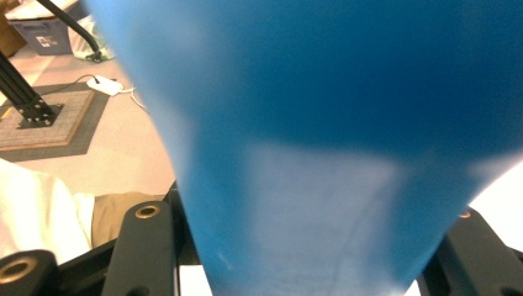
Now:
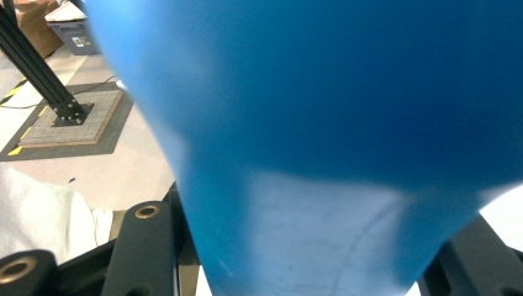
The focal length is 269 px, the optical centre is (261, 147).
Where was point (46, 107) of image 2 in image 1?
[10, 109]
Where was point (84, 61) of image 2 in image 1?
[50, 61]
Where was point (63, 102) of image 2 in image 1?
[30, 103]
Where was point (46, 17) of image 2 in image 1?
[6, 15]
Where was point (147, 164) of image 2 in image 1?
[123, 163]
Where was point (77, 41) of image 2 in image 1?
[42, 40]
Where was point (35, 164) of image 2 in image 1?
out of view
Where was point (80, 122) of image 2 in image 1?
[49, 123]
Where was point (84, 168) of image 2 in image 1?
[55, 170]
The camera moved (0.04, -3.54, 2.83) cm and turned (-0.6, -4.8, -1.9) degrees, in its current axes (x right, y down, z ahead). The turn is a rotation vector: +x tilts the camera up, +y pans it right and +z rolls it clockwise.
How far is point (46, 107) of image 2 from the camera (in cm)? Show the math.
Match in image 1: (10, 109)
Lens distortion: small
Without the rotation = (10, 109) rotated by (0.6, 4.8, 1.9) degrees = (50, 101)
Shift in y = 101 - 107 = -6 px, too small to triangulate
Depth by eye ≈ 149.7 cm
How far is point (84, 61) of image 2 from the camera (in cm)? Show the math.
Match in image 1: (50, 61)
Lens distortion: small
Without the rotation = (50, 61) rotated by (0.6, 4.8, 1.9) degrees = (86, 57)
Shift in y = 57 - 61 = -4 px, too small to triangulate
Depth by eye ≈ 181.3 cm
